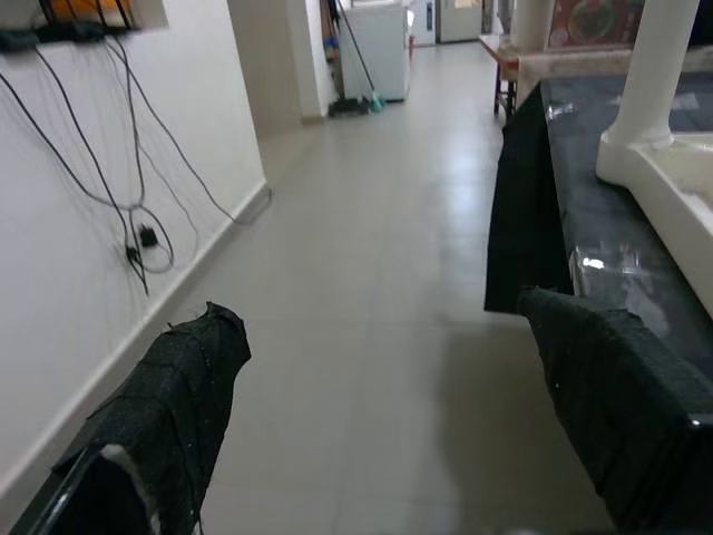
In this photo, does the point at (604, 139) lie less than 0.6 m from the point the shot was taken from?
yes

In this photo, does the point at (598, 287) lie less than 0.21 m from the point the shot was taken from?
no

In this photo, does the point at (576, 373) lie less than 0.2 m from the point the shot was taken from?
yes

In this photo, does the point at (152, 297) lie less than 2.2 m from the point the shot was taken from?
yes

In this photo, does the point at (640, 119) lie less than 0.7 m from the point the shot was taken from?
yes

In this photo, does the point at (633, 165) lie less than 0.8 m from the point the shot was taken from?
yes

